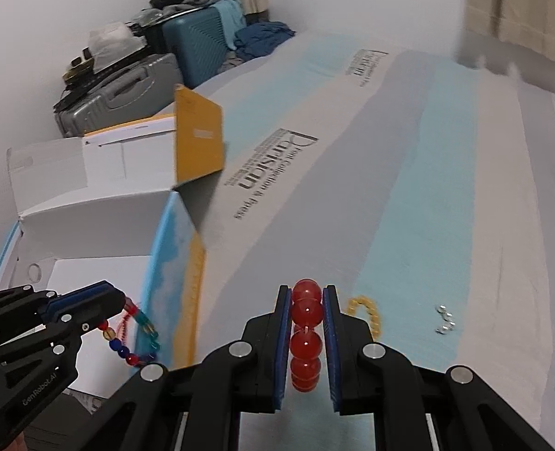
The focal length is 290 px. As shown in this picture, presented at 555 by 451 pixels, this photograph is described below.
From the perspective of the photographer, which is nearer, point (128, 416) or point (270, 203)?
point (128, 416)

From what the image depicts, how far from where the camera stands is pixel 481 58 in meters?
0.724

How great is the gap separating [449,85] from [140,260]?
89.6 centimetres

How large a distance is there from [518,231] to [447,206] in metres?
0.135

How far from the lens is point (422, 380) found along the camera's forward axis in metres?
0.062

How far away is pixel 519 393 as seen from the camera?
193mm

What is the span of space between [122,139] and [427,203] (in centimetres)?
59.3

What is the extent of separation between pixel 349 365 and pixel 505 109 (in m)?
0.871

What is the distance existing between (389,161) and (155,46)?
37.01 inches

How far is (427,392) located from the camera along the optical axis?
0.190 feet

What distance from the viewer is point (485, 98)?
1.987ft

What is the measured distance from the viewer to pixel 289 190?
18.15 inches

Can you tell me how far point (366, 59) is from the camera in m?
0.804

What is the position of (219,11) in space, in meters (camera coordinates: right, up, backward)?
(-0.255, 0.825, -0.869)

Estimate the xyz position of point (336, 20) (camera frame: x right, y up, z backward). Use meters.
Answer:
(0.216, 0.837, -0.928)

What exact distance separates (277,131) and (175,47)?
0.630 m

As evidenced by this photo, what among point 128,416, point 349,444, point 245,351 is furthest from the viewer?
point 349,444

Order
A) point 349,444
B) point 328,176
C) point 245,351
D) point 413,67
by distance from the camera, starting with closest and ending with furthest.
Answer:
1. point 245,351
2. point 349,444
3. point 328,176
4. point 413,67

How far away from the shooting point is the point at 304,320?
11.3 cm

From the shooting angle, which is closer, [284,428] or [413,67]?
[284,428]

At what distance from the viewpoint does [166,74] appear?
83.8 centimetres

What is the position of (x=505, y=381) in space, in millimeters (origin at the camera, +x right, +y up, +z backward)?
(252, -182, -209)

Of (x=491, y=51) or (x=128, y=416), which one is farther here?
(x=491, y=51)
